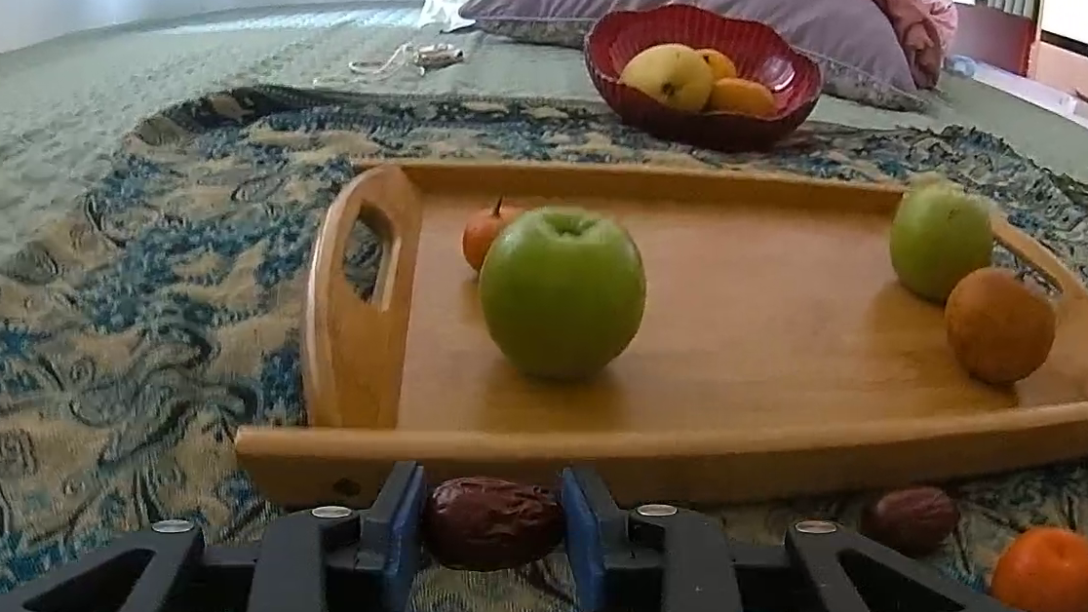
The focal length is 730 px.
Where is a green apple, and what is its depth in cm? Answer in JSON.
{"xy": [563, 289], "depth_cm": 23.2}
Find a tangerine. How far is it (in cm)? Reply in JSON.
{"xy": [1046, 575], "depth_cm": 14.8}
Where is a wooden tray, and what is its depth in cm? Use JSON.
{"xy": [781, 363], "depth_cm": 27.2}
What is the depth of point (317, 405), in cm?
21.0
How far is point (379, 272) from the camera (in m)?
0.31
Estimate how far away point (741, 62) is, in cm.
65.8
